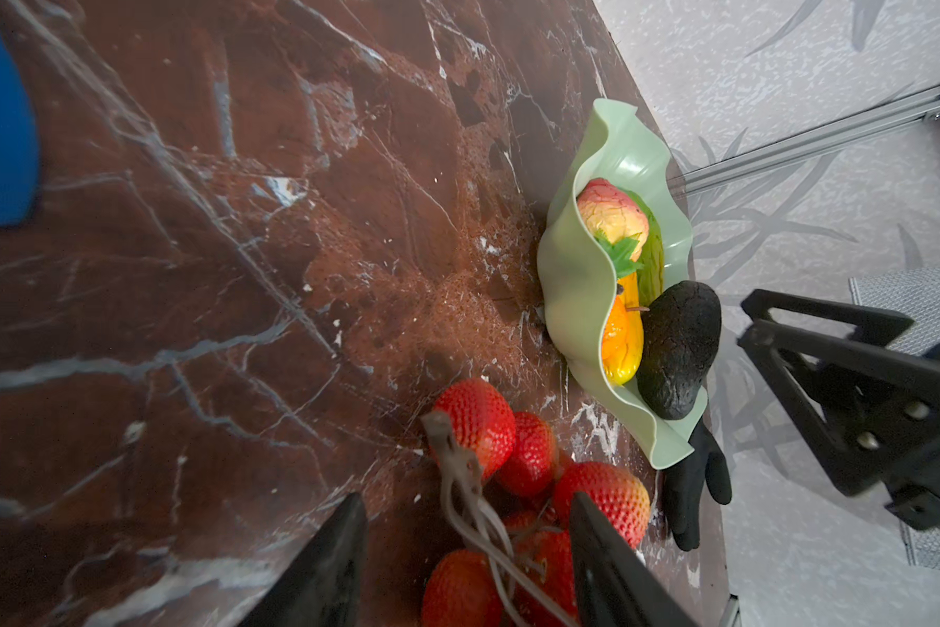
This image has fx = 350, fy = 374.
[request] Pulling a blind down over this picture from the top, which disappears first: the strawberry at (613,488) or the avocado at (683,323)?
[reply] The avocado
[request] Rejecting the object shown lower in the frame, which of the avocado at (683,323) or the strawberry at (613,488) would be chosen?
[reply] The avocado
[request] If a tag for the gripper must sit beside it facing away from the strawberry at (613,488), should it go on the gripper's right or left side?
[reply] Left
